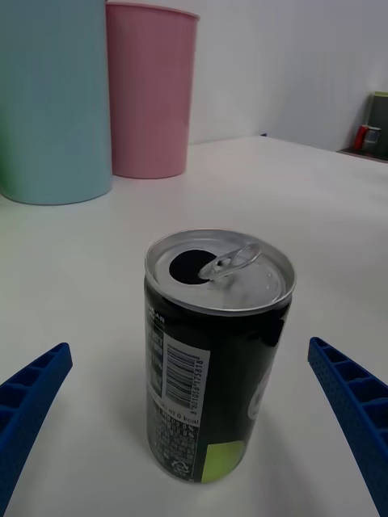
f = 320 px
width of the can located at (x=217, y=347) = 4.7 centimeters
